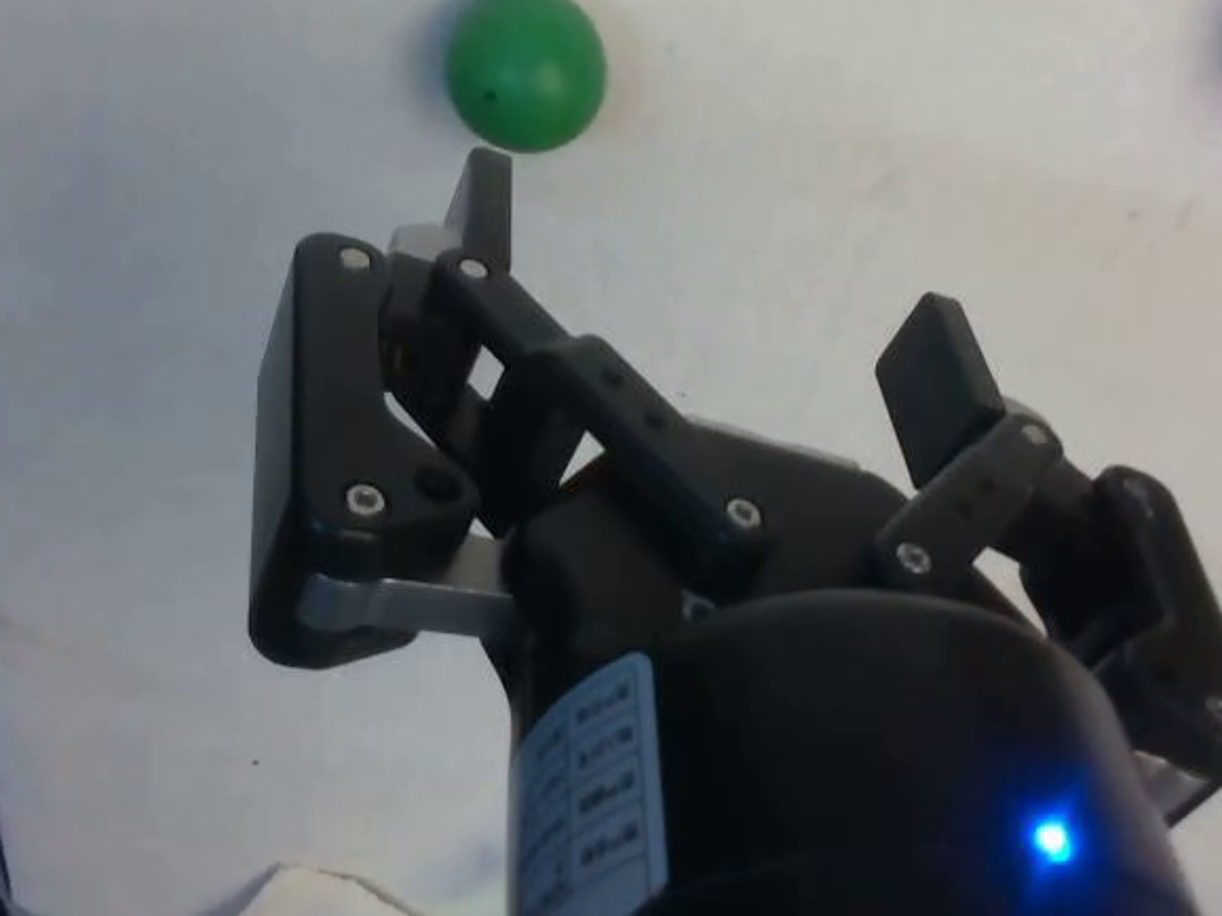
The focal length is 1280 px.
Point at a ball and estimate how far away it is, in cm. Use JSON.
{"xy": [528, 66], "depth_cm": 33.2}
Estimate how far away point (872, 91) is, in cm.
38.0
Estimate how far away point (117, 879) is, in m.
0.661
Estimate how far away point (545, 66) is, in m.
0.332
